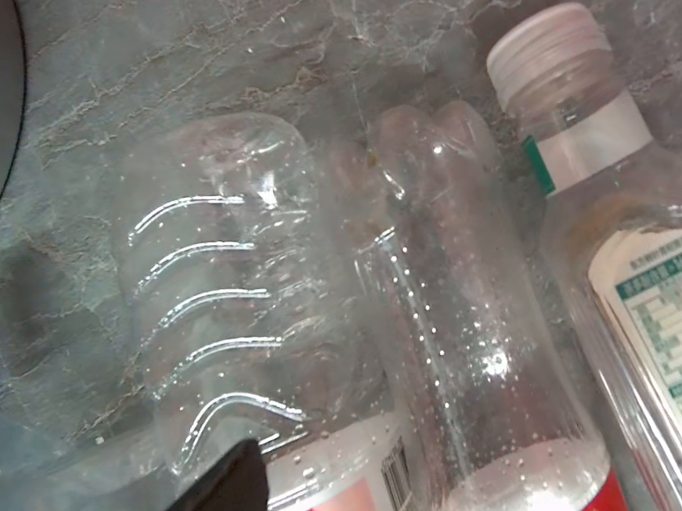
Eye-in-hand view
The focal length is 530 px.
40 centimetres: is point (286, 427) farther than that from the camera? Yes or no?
no
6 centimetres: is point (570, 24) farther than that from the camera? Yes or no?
yes
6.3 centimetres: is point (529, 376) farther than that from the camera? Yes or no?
yes
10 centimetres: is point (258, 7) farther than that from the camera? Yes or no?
yes
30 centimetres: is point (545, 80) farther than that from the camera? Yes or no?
no
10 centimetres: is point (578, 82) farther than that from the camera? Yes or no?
yes
